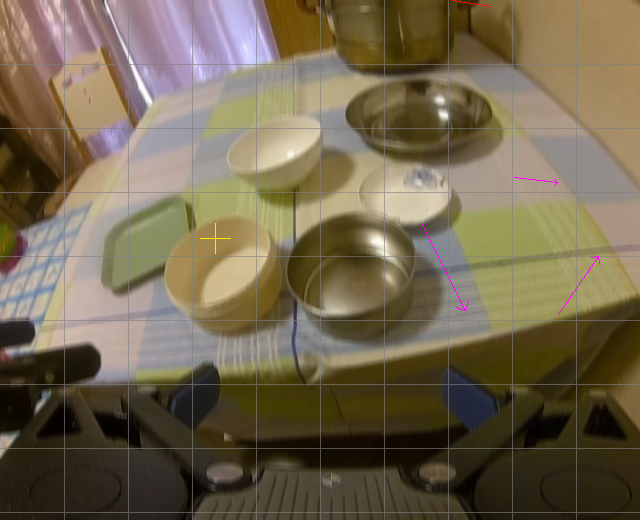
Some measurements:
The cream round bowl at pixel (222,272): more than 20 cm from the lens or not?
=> yes
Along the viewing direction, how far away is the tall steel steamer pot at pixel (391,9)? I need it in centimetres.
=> Depth: 52.5 cm.
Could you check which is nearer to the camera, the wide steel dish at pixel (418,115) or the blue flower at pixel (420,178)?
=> The blue flower sits closer.
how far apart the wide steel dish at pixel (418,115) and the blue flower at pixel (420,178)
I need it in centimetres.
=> approx 16.6 cm
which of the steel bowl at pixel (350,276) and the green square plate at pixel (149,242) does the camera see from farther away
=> I'd go with the green square plate.
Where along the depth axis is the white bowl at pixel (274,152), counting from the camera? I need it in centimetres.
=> It's about 47.5 cm away.
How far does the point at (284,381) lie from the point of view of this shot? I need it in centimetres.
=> The depth is 31.7 cm.
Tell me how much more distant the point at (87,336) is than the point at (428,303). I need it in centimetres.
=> Something like 6.2 cm.
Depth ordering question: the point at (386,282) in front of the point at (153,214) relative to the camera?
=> yes
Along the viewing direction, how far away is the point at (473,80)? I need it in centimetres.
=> I'd estimate 58.1 cm.
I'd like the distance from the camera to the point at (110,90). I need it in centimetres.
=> The camera is 130.3 cm from the point at (110,90).
